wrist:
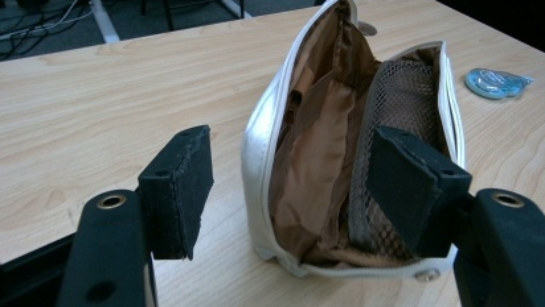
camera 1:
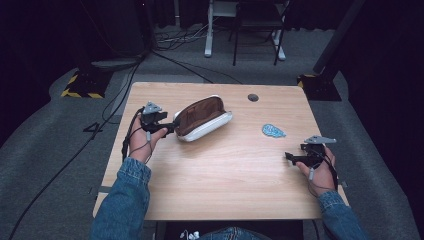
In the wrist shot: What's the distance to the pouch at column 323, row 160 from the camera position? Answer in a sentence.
The camera's distance to the pouch at column 323, row 160 comes out to 24.7 centimeters.
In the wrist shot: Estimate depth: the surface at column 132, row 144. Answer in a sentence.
The camera is separated from the surface at column 132, row 144 by 23.6 centimeters.
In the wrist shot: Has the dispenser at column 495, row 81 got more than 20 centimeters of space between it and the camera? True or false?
true
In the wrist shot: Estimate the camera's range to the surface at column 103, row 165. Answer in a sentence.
The distance from the camera to the surface at column 103, row 165 is 21.9 centimeters.
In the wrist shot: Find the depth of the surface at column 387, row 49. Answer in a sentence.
The depth of the surface at column 387, row 49 is 40.1 centimeters.
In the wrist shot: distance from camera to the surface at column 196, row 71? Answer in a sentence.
Measured from the camera, the surface at column 196, row 71 is 31.0 centimeters away.
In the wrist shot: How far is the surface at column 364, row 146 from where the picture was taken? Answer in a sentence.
The depth at the surface at column 364, row 146 is 18.7 centimeters.
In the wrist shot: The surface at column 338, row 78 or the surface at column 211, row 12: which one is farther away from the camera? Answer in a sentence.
Of the pair the surface at column 338, row 78 and the surface at column 211, row 12, the one farther out is the surface at column 211, row 12.
